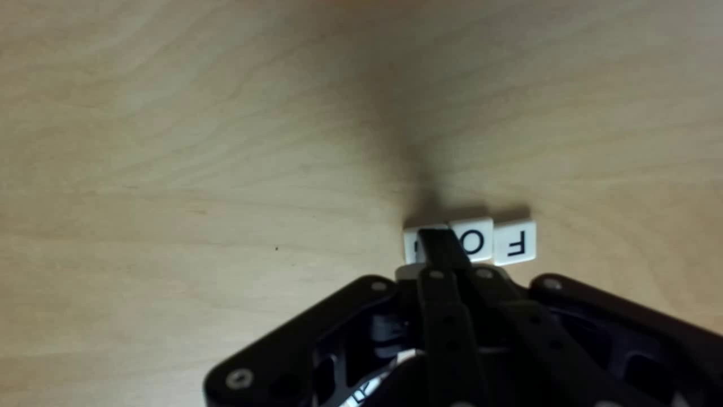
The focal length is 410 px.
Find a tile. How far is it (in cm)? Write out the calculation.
Position in the image: (515, 233)
Opposite edges: (494, 243), (535, 242)
Apparent span = √((535 - 494)² + (243 - 242)²) = 41 px
Actual span ≈ 1.8 cm
Depth = focal length · actual span / apparent span = 410 · 1.8 / 41 = 18.0 cm
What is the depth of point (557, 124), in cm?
16.3
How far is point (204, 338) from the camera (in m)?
0.180
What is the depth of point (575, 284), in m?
0.121
